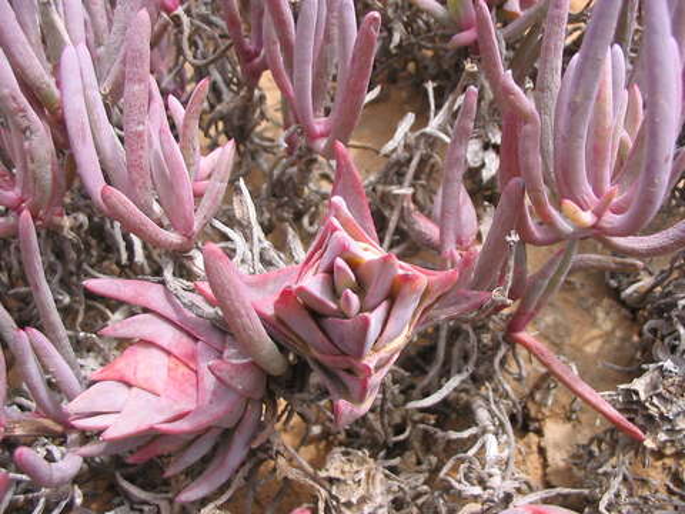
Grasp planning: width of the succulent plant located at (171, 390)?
around 0.049 meters
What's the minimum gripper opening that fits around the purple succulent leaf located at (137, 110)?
around 0.005 meters
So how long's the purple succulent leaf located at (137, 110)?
around 0.043 meters
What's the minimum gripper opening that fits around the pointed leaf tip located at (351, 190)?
around 0.007 meters
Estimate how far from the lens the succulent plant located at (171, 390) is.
around 0.237 meters
